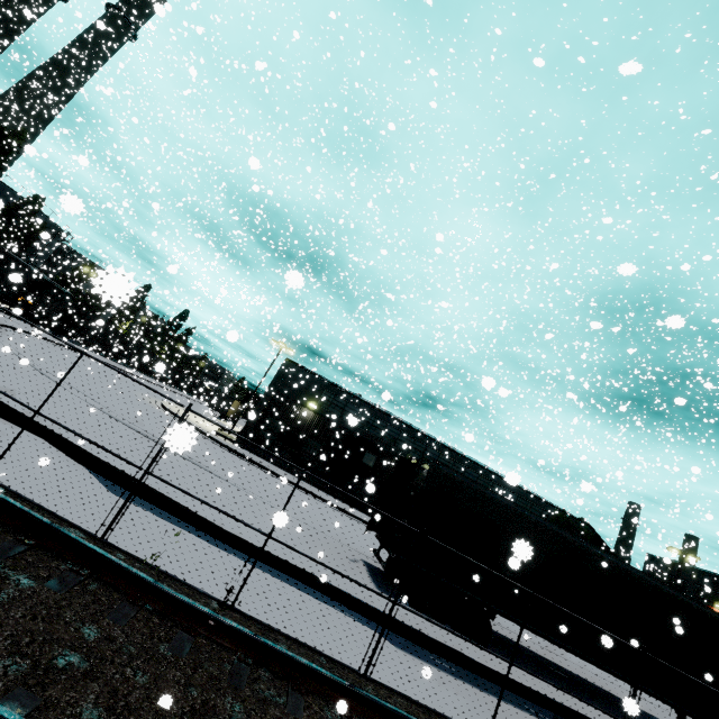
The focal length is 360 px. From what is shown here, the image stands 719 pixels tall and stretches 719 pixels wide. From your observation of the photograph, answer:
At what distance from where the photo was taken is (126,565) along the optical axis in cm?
405

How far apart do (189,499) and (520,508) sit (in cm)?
899

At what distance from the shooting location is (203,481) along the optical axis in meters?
10.9

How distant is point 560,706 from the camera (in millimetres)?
8258

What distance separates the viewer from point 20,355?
50.3ft

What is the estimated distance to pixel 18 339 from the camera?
23.0m

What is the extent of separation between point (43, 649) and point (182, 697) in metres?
1.17

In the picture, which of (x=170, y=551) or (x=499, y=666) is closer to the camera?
(x=170, y=551)

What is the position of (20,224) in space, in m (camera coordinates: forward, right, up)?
(46.12, -43.46, 17.37)

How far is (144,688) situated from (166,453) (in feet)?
33.2

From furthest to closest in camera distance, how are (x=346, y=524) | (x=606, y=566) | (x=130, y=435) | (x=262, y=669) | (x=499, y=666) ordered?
(x=346, y=524) > (x=130, y=435) > (x=606, y=566) > (x=499, y=666) > (x=262, y=669)

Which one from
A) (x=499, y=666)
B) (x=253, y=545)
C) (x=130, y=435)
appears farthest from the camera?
(x=130, y=435)

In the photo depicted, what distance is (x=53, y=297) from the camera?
39.0m

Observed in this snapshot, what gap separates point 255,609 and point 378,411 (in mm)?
25236

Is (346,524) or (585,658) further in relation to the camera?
(346,524)

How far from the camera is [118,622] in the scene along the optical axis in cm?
350

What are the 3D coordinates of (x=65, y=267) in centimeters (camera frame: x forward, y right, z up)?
(6569, -5368, 1673)

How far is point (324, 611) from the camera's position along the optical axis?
6.69 metres

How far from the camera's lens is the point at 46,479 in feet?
19.7

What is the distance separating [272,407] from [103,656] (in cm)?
2646

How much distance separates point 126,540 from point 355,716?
3945 millimetres

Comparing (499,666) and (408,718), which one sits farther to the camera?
(499,666)

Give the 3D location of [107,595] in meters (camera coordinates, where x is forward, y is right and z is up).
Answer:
(3.78, -2.65, -2.49)
